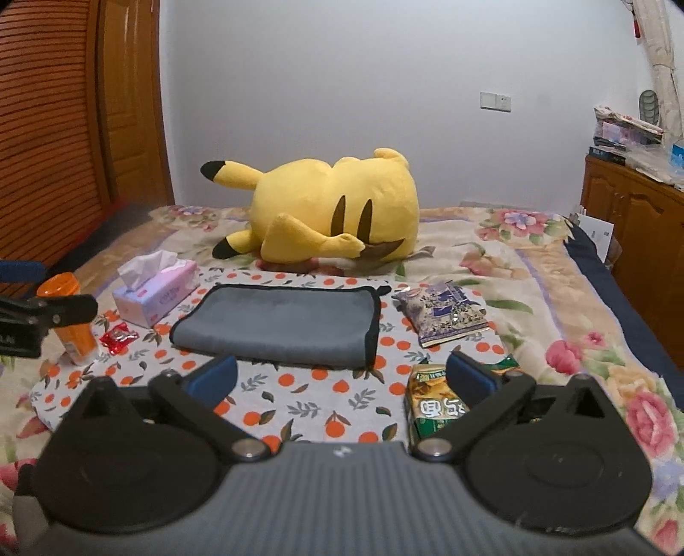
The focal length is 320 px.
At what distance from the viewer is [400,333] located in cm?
44.7

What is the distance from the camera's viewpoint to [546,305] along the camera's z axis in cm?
50.8

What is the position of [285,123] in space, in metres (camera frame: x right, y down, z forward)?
(-0.315, -0.849, 1.542)

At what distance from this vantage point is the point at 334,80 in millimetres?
1388

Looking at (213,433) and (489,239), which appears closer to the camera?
(213,433)

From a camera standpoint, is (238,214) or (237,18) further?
(237,18)

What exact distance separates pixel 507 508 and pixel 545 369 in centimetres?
41.7

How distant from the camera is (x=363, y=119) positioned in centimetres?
147.0

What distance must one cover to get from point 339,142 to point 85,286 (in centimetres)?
136.6

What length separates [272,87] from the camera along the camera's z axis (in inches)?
57.03

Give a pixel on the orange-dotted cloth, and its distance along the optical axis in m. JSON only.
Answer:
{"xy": [325, 411], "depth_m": 0.327}

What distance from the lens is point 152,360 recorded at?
0.387m

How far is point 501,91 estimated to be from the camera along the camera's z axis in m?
1.249

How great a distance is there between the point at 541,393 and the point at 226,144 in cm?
193.1

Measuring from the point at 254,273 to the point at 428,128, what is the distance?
1.267 meters

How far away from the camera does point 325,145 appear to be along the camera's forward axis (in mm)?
1573

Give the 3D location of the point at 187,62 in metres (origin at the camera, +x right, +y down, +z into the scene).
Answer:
(-0.949, -1.329, 1.406)

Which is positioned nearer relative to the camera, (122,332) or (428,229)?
(122,332)
